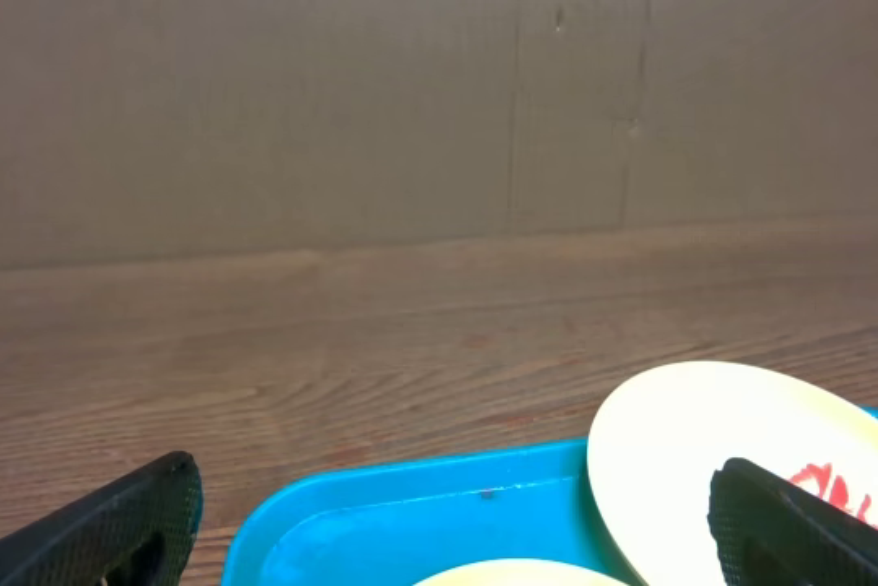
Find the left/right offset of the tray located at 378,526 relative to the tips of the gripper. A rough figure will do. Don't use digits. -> Four centimetres to the left
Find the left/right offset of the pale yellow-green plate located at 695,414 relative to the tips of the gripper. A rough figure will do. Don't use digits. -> Fifteen centimetres to the right
